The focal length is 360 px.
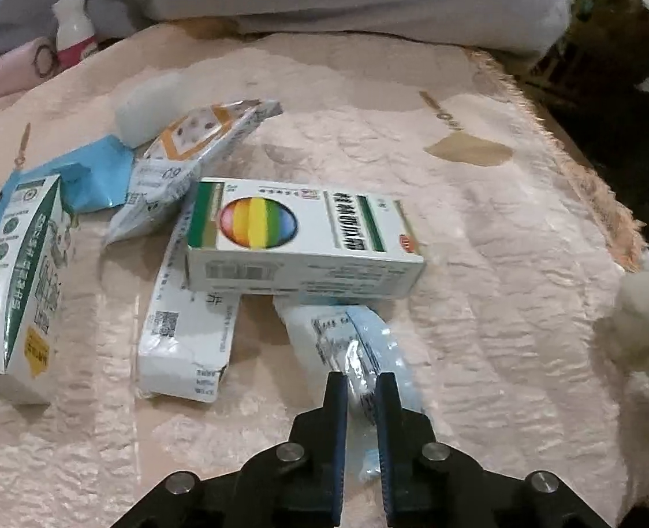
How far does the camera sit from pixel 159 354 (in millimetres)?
139

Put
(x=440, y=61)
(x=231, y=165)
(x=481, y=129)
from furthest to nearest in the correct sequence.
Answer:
(x=440, y=61), (x=481, y=129), (x=231, y=165)

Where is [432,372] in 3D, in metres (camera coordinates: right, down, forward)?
(0.050, 0.049, 0.153)

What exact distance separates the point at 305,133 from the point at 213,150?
0.086 metres

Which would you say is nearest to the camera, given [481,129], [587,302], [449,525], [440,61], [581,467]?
[449,525]

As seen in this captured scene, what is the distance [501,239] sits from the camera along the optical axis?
19.9 centimetres

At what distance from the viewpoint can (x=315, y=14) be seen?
275mm

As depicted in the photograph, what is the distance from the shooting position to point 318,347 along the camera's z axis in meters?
0.143

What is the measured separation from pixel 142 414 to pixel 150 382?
0.063ft

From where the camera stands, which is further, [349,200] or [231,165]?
[231,165]

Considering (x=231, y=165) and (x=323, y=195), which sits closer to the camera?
(x=323, y=195)

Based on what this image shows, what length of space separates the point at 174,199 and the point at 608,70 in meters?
1.421

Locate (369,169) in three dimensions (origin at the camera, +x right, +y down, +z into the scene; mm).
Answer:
(30, -64, 233)

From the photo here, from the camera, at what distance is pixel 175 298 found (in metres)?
0.156

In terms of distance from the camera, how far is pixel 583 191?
0.232 m

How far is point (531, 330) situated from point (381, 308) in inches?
3.21

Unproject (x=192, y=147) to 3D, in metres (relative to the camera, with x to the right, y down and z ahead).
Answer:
(-0.080, -0.071, 0.196)

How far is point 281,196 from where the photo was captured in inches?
6.40

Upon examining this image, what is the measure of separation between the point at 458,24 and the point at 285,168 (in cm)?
22.6

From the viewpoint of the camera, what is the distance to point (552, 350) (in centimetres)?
15.4

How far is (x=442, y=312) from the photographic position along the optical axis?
0.171m

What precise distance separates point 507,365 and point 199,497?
14.7 cm

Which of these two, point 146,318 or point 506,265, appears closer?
point 146,318
